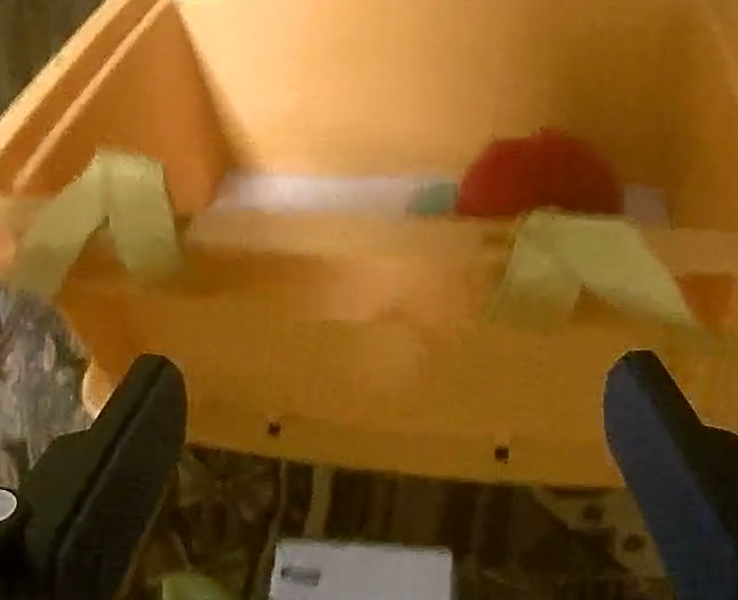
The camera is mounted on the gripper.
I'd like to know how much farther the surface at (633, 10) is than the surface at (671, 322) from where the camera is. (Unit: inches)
roughly 4.8 inches
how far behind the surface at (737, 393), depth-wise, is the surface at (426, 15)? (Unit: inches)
roughly 2.1 inches
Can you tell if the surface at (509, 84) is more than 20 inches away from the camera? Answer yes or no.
no
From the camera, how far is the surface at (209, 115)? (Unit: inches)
roughly 14.9 inches
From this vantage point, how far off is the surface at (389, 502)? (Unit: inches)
roughly 11.3 inches
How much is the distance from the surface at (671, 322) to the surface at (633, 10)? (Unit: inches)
roughly 7.4 inches
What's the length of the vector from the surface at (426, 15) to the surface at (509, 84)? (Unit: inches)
roughly 2.1 inches
